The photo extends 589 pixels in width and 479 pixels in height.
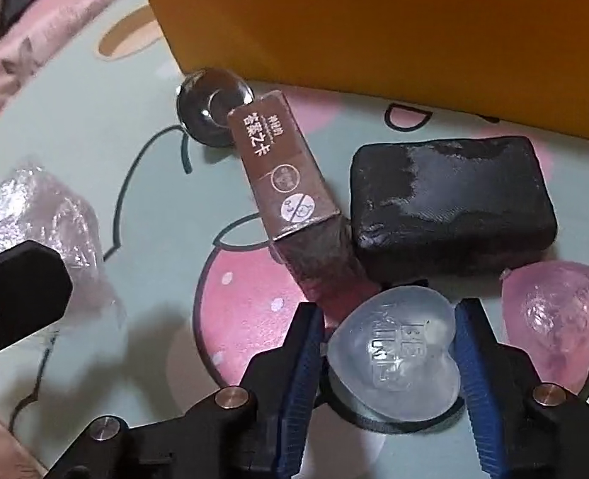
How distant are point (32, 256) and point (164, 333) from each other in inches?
2.91

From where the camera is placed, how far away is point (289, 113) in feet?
0.424

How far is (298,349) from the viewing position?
0.100 metres

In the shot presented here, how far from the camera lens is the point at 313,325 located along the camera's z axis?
0.111 meters

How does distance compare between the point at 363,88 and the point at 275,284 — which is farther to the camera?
the point at 363,88

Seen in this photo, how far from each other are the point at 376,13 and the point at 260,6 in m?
0.050

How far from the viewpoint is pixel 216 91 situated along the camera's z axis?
0.173 meters

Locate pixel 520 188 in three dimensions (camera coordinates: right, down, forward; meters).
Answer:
(0.063, -0.014, 0.111)

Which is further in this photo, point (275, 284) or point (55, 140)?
point (55, 140)

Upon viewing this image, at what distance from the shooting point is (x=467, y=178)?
117mm

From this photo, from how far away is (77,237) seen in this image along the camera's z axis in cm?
10.0

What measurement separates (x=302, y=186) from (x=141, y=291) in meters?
0.084

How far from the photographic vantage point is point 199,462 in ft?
0.217

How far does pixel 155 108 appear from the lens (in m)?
0.218

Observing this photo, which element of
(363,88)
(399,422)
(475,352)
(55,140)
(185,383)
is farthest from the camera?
(55,140)

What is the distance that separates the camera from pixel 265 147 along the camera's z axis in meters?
0.123

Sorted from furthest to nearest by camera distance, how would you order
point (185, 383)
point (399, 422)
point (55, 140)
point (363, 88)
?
point (55, 140)
point (363, 88)
point (185, 383)
point (399, 422)

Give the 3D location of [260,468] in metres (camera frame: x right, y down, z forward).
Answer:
(-0.008, 0.040, 0.070)

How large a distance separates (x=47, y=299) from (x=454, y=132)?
0.497ft

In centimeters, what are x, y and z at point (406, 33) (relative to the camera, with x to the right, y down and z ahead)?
(3.9, -7.5, 14.2)

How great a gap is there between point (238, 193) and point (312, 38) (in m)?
0.069

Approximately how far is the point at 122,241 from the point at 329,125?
0.330 feet

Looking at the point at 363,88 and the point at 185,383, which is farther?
the point at 363,88
